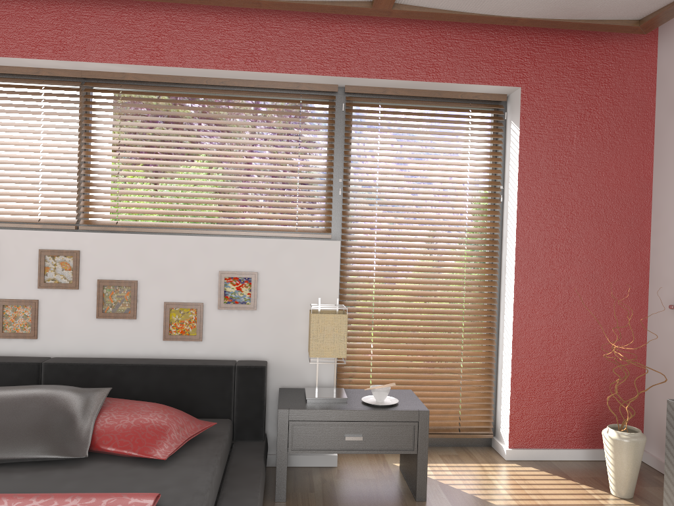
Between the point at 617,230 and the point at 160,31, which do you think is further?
the point at 617,230

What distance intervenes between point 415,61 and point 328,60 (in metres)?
0.49

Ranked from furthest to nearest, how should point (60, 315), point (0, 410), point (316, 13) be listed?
point (316, 13), point (60, 315), point (0, 410)

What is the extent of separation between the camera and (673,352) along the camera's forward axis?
3134 mm

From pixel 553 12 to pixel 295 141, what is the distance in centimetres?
151

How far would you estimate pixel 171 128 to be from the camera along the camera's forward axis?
11.0 ft

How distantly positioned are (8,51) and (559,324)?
333 centimetres

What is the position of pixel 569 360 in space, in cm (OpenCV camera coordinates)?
(132, 61, 333)

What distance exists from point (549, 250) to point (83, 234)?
253 centimetres

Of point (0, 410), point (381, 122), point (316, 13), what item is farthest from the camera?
point (381, 122)

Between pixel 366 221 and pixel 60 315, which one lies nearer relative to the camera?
pixel 60 315

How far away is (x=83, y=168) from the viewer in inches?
130

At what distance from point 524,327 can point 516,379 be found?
297 mm

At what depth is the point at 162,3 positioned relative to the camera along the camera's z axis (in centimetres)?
312

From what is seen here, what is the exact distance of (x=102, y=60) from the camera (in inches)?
122

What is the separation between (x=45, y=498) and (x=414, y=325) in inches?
84.1

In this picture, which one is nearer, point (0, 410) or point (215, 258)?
point (0, 410)

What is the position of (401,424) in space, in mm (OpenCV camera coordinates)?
(296, 792, 2695)

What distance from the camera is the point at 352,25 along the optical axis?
3202mm

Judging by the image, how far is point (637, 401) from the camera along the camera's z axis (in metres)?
3.36

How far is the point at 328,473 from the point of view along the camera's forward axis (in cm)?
301

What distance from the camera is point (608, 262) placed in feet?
11.0

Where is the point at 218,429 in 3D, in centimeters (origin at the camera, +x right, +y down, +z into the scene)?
(-54, 81, 269)
